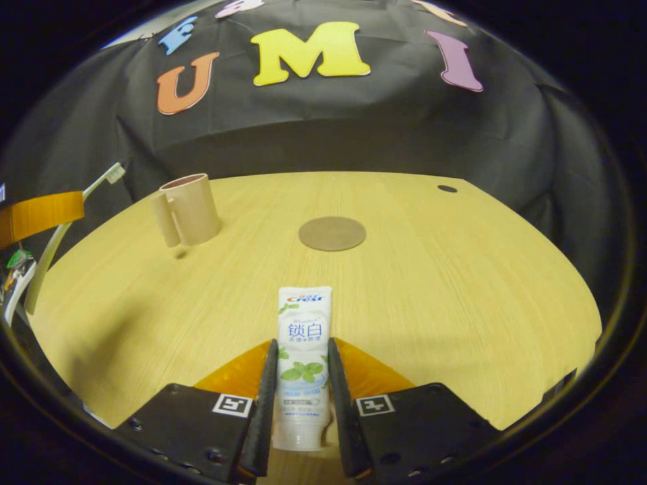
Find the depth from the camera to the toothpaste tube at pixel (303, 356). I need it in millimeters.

122

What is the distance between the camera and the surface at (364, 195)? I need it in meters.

0.444

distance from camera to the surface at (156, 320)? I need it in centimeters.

16.5

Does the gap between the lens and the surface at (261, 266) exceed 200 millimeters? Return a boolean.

True

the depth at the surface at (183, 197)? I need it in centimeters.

24.8

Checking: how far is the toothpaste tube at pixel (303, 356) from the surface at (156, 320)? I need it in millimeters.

173

